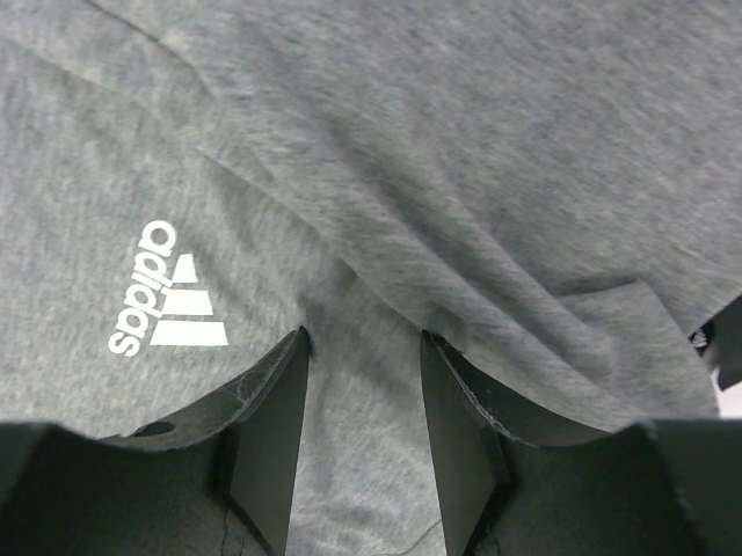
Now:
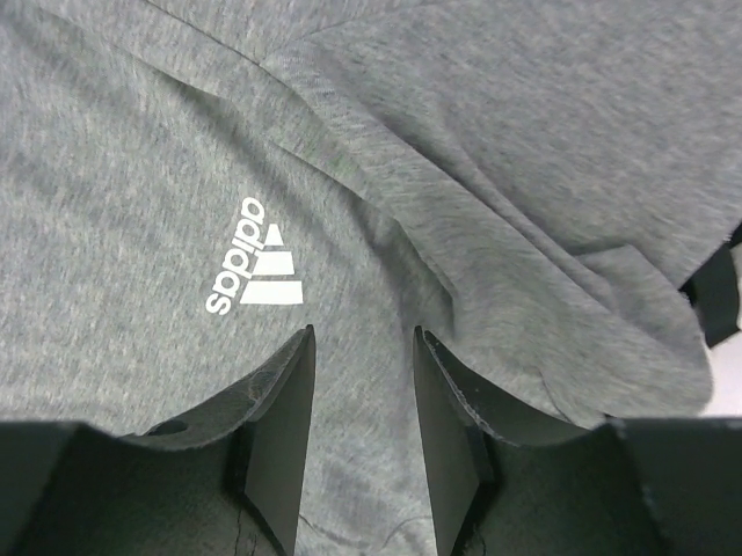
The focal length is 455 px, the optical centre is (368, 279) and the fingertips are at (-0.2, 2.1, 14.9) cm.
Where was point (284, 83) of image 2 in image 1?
[194, 69]
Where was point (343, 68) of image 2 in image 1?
[274, 49]
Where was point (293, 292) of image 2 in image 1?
[215, 334]
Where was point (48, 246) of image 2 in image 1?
out of view
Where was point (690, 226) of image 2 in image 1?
[719, 260]
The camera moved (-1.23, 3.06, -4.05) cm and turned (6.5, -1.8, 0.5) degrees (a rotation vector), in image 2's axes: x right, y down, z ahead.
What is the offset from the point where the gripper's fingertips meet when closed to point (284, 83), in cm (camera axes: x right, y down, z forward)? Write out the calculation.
Same point in image 1: (194, 69)
Lens distortion: small
With the camera's turn undone = (194, 69) rotated by (-6.5, 1.8, -0.5) degrees = (216, 132)
Disparity in x = 216 − 284 = -68 px
Pixels from centre = 216 − 368 = -152 px
Depth = (focal length × move right − pixels from centre × move ahead) ÷ disparity = (455 × (-1.23) − (-152) × (-4.05)) ÷ (-68) = (-559.65 − 615.6) ÷ (-68) = -1175.25 ÷ (-68) = 17.3 cm
Right of the camera = (x − centre x) × depth ÷ focal length = (284 − 368) × 17.3 ÷ 455 = -3.2 cm
Down from the camera = (y − centre y) × depth ÷ focal length = (83 − 279) × 17.3 ÷ 455 = -7.5 cm
Offset = (right, down, depth) − fingertips = (-3.2, -7.5, 17.3) − (-0.2, 2.1, 14.9) = (-3.0, -9.6, 2.4) cm
Between the fingers? no
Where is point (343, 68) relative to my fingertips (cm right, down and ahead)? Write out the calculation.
Same point in image 1: (274, 49)
Lens distortion: small
With the camera's turn undone = (274, 49) rotated by (-6.5, 1.8, -0.5) degrees = (291, 112)
Disparity in x = 291 − 343 = -52 px
Pixels from centre = 291 − 368 = -77 px
Depth = (focal length × move right − pixels from centre × move ahead) ÷ disparity = (455 × (-1.23) − (-77) × (-4.05)) ÷ (-52) = (-559.65 − 311.85) ÷ (-52) = -871.5 ÷ (-52) = 16.8 cm
Right of the camera = (x − centre x) × depth ÷ focal length = (343 − 368) × 16.8 ÷ 455 = -0.9 cm
Down from the camera = (y − centre y) × depth ÷ focal length = (68 − 279) × 16.8 ÷ 455 = -7.8 cm
Offset = (right, down, depth) − fingertips = (-0.9, -7.8, 16.8) − (-0.2, 2.1, 14.9) = (-0.7, -9.9, 1.9) cm
Between the fingers? no
